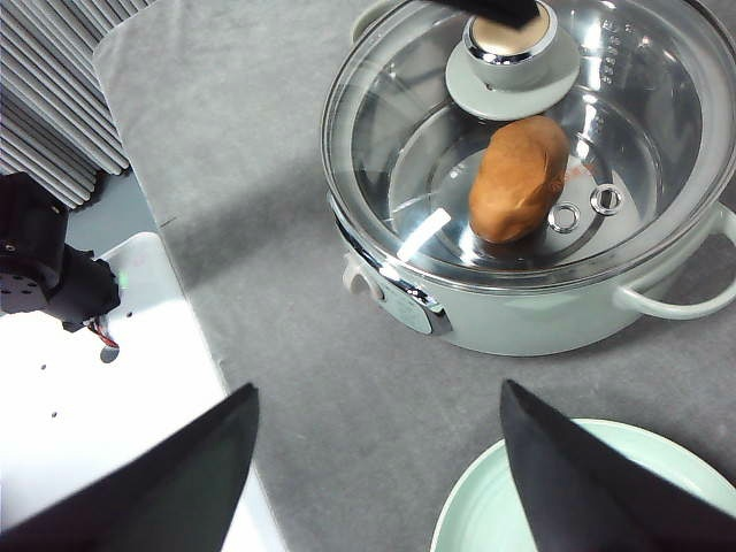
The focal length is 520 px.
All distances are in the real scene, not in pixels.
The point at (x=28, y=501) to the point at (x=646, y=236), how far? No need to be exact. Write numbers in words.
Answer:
Five hundred five millimetres
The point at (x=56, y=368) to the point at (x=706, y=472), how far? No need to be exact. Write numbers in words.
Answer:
Five hundred eighteen millimetres
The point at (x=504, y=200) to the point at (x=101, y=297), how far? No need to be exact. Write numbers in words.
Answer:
Three hundred sixty-seven millimetres
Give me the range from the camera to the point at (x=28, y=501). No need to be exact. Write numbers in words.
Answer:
Four hundred thirty-three millimetres
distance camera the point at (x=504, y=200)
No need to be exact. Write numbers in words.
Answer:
Three hundred twenty-seven millimetres
